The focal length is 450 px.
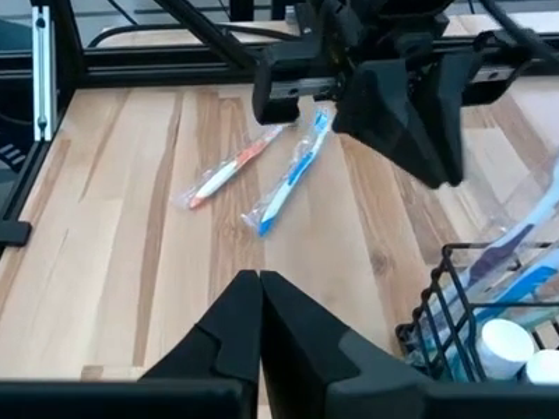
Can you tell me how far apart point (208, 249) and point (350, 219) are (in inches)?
5.14

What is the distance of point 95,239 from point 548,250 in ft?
1.075

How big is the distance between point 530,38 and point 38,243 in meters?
0.399

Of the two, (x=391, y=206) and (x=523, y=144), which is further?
(x=523, y=144)

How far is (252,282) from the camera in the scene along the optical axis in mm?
95

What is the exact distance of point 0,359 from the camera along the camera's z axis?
0.303m

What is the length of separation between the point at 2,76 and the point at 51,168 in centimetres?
18.9

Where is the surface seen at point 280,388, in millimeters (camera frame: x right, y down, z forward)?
(0, 32, 82)

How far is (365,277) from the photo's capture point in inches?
14.89

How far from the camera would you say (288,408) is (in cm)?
7.7

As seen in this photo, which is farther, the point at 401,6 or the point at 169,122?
the point at 169,122

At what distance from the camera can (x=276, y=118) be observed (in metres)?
0.308

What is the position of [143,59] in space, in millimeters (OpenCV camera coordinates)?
(-181, -199, 581)

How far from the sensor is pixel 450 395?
0.037 metres

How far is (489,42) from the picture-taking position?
0.304 m

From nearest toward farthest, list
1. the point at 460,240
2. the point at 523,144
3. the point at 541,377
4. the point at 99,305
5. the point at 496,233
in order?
the point at 541,377
the point at 496,233
the point at 99,305
the point at 460,240
the point at 523,144

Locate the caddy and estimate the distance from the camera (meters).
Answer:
[524, 323], 0.262 meters

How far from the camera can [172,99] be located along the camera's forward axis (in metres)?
0.545
